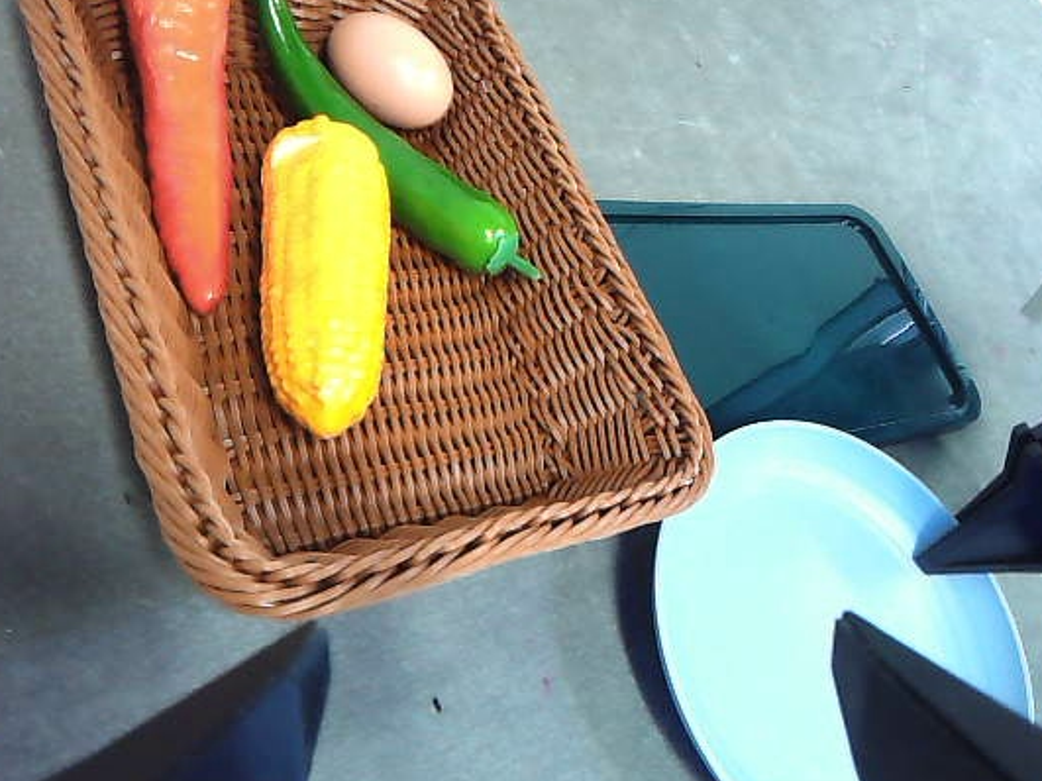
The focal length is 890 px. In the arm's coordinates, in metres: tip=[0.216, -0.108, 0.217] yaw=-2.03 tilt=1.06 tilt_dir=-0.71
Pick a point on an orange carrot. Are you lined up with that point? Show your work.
Orange carrot: pixel (181, 124)
Spot straight below the gripper: below the image
Error right in the image ≈ -0.103 m
Error up in the image ≈ 0.233 m
Image right, in the arm's axes = (cos(yaw), sin(yaw)) = (cos(-2.03), sin(-2.03)) = (-0.443, -0.896)
Image up, in the arm's axes = (-sin(yaw), cos(yaw)) = (0.896, -0.443)
Move = error right * image right + error up * image up = -0.103 * (-0.443, -0.896) + 0.233 * (0.896, -0.443) = (0.254, -0.011) m
Target = tip + move = (0.216, -0.108) + (0.254, -0.011) = (0.470, -0.119) m
Distance to move = sqrt(0.254^2 + (-0.011)^2) = 0.254 m
Lined up (within 0.02 m)? 0.254 >= 0.02, so no
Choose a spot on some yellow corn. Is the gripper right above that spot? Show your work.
Yellow corn: pixel (324, 269)
Spot straight below the gripper: below the image
Error right in the image ≈ -0.043 m
Error up in the image ≈ 0.178 m
Image right, in the arm's axes = (cos(yaw), sin(yaw)) = (cos(-2.03), sin(-2.03)) = (-0.443, -0.896)
Image up, in the arm's axes = (-sin(yaw), cos(yaw)) = (0.896, -0.443)
Move = error right * image right + error up * image up = -0.043 * (-0.443, -0.896) + 0.178 * (0.896, -0.443) = (0.179, -0.040) m
Target = tip + move = (0.216, -0.108) + (0.179, -0.040) = (0.395, -0.148) m
Distance to move = sqrt(0.179^2 + (-0.040)^2) = 0.183 m
Lined up (within 0.02 m)? 0.183 >= 0.02, so no
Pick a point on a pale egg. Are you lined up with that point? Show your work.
Pale egg: pixel (387, 67)
Spot straight below the gripper: below the image
Error right in the image ≈ -0.038 m
Error up in the image ≈ 0.311 m
Image right, in the arm's axes = (cos(yaw), sin(yaw)) = (cos(-2.03), sin(-2.03)) = (-0.443, -0.896)
Image up, in the arm's axes = (-sin(yaw), cos(yaw)) = (0.896, -0.443)
Move = error right * image right + error up * image up = -0.038 * (-0.443, -0.896) + 0.311 * (0.896, -0.443) = (0.295, -0.104) m
Target = tip + move = (0.216, -0.108) + (0.295, -0.104) = (0.511, -0.212) m
Distance to move = sqrt(0.295^2 + (-0.104)^2) = 0.313 m
Lined up (within 0.02 m)? 0.313 >= 0.02, so no
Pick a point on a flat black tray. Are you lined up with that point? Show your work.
Flat black tray: pixel (787, 318)
Spot straight below the gripper: below the image
Error right in the image ≈ 0.207 m
Error up in the image ≈ 0.304 m
Image right, in the arm's axes = (cos(yaw), sin(yaw)) = (cos(-2.03), sin(-2.03)) = (-0.443, -0.896)
Image up, in the arm's axes = (-sin(yaw), cos(yaw)) = (0.896, -0.443)
Move = error right * image right + error up * image up = 0.207 * (-0.443, -0.896) + 0.304 * (0.896, -0.443) = (0.181, -0.320) m
Target = tip + move = (0.216, -0.108) + (0.181, -0.320) = (0.397, -0.428) m
Distance to move = sqrt(0.181^2 + (-0.320)^2) = 0.368 m
Lined up (within 0.02 m)? 0.368 >= 0.02, so no
